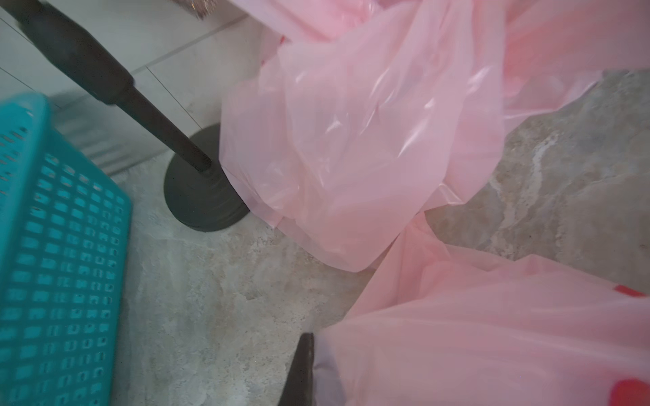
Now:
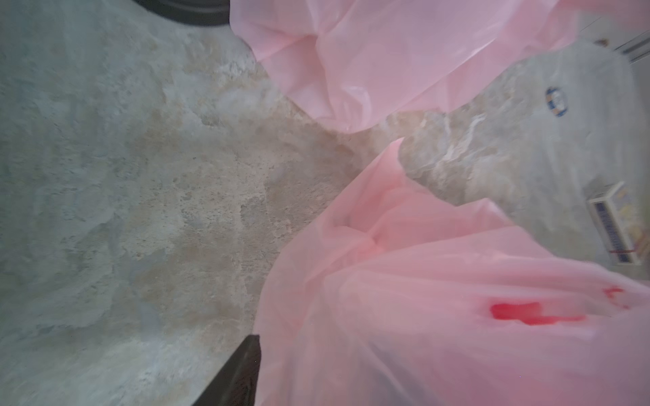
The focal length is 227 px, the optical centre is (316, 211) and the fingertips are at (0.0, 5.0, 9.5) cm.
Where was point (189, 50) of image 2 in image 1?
[230, 245]
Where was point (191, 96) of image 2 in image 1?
[237, 281]
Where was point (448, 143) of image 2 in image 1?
[503, 204]
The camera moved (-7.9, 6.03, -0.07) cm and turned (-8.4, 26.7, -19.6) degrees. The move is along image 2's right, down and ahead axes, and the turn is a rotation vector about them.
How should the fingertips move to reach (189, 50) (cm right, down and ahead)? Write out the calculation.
In image 1: (230, 245)
Lens distortion: small
Without the rotation = (230, 245) rotated by (8.4, -26.7, 19.6) degrees = (68, 152)
Shift in x = 68 − 189 = -121 px
Pixels from centre = 68 − 316 = -248 px
Depth = (focal length × move right − pixels from centre × move ahead) ÷ shift = (227 × (-7.9) − (-248) × (-0.07)) ÷ (-121) = (-1793.3 − 17.36) ÷ (-121) = -1810.66 ÷ (-121) = 15.0 cm
Right of the camera ≈ -8.4 cm
Down from the camera ≈ -10.0 cm
From the fingertips = (right, down, depth) − fingertips = (-8.4, -10.0, 15.0) − (0.0, 5.0, 9.5) = (-8.4, -15.0, 5.5) cm
Between the fingers? no
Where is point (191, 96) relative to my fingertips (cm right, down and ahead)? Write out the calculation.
In image 1: (237, 281)
Lens distortion: small
Without the rotation = (237, 281) rotated by (8.4, -26.7, 19.6) degrees = (66, 202)
Shift in x = 66 − 191 = -125 px
Pixels from centre = 66 − 316 = -250 px
Depth = (focal length × move right − pixels from centre × move ahead) ÷ shift = (227 × (-7.9) − (-250) × (-0.07)) ÷ (-125) = (-1793.3 − 17.5) ÷ (-125) = -1810.8 ÷ (-125) = 14.5 cm
Right of the camera ≈ -8.0 cm
Down from the camera ≈ -6.9 cm
From the fingertips = (right, down, depth) − fingertips = (-8.0, -6.9, 14.5) − (0.0, 5.0, 9.5) = (-8.0, -11.9, 5.0) cm
Between the fingers? no
